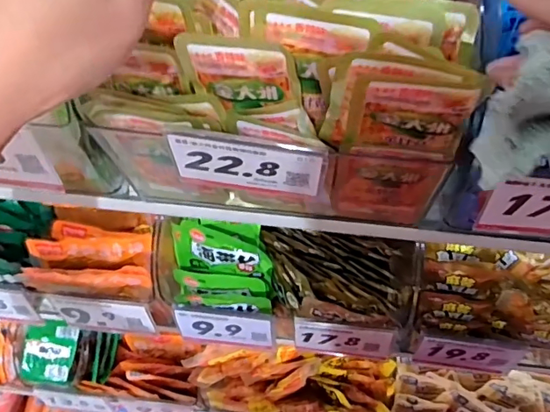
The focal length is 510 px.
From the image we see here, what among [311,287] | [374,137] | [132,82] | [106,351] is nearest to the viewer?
[374,137]

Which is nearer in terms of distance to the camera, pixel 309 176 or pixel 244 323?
pixel 309 176

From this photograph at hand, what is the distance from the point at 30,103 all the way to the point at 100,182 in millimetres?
188

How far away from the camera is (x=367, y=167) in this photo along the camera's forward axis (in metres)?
0.33

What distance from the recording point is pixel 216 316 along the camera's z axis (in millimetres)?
509

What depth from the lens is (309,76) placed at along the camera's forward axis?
300 mm

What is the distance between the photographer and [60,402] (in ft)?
2.33

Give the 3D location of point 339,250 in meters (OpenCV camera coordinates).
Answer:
(0.066, 0.045, 0.519)

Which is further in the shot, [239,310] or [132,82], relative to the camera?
[239,310]

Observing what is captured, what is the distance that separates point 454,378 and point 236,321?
0.31 m

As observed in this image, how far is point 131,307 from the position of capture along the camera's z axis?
524mm

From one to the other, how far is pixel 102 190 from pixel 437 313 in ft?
1.04

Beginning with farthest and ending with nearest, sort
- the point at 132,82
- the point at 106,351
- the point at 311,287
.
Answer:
1. the point at 106,351
2. the point at 311,287
3. the point at 132,82

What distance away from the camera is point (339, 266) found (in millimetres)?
511

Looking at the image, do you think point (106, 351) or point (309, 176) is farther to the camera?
point (106, 351)

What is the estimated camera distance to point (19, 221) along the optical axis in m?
0.53

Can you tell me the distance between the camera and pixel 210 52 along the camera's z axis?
289mm

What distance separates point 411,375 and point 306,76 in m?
0.45

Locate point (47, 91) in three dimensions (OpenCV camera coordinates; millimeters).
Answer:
(-94, -48, 227)

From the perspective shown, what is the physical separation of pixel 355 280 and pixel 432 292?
76mm

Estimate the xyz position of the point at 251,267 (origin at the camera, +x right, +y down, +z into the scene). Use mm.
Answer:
(-22, 60, 493)

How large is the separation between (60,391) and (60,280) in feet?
0.97

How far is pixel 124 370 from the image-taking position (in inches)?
26.37
